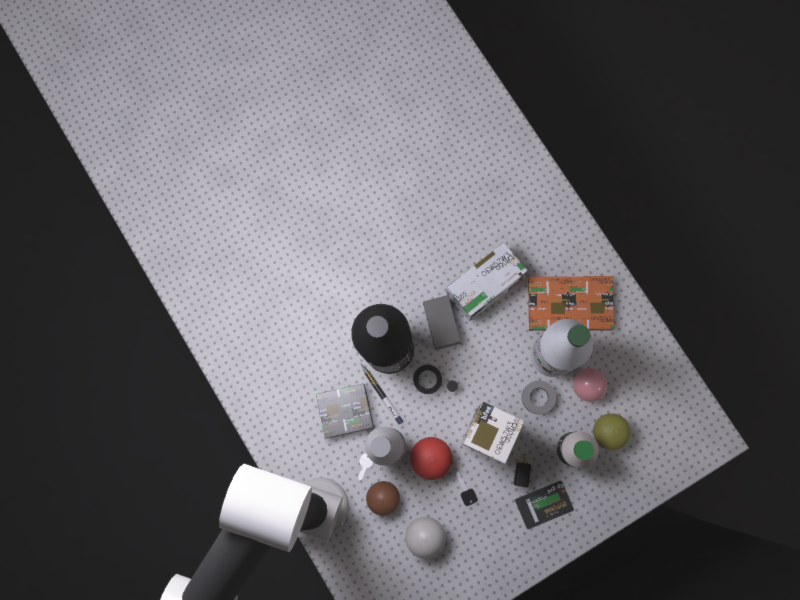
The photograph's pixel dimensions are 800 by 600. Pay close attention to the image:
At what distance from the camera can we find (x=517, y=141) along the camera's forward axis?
162.8cm

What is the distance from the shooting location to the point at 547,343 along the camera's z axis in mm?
1373

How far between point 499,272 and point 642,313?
0.27 meters

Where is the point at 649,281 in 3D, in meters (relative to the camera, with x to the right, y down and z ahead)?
(0.651, -0.048, 2.381)

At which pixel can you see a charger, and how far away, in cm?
(522,472), 150.6 cm

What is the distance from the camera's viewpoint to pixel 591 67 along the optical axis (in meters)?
2.48

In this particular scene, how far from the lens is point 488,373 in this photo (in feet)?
5.14

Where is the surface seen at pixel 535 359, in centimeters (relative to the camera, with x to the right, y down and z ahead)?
(22.5, 9.9, 151.2)

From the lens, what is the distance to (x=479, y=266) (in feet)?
5.01

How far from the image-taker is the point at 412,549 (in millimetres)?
1477

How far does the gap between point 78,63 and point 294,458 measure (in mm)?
829

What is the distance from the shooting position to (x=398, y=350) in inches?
52.59

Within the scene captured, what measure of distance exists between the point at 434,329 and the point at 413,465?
22.9 cm

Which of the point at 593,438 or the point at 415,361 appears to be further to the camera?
the point at 415,361

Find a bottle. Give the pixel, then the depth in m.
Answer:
[562, 348], 1.339 m

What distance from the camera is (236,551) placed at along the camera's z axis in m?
0.99

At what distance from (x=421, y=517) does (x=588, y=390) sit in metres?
0.34

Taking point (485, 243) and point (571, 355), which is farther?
point (485, 243)
